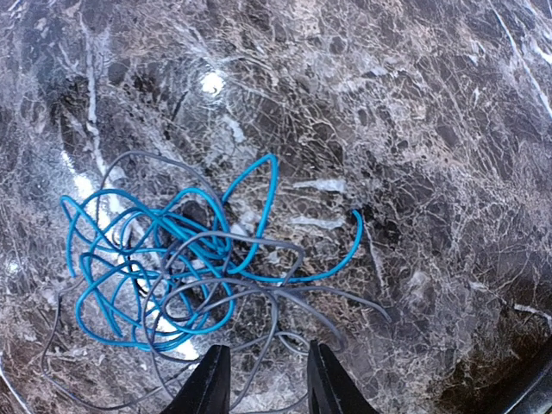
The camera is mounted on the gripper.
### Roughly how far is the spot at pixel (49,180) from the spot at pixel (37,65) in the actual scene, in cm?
9.0 cm.

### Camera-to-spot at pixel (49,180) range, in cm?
14.8 cm.

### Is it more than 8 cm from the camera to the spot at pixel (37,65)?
Yes.

